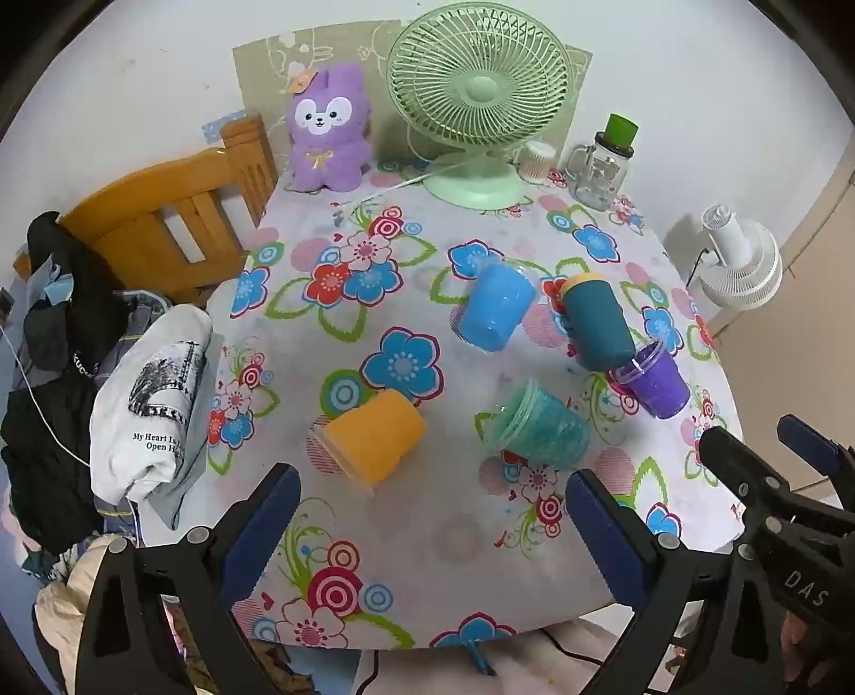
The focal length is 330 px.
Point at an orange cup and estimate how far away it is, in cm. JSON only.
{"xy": [369, 440], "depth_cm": 24.9}
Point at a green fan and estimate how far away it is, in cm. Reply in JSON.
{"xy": [485, 95], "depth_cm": 25.9}
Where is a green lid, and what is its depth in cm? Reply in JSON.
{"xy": [621, 131], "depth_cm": 35.1}
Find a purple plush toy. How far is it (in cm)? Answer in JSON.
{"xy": [331, 151], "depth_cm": 39.9}
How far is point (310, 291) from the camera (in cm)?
37.7
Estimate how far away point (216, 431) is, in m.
0.294
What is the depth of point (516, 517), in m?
0.279
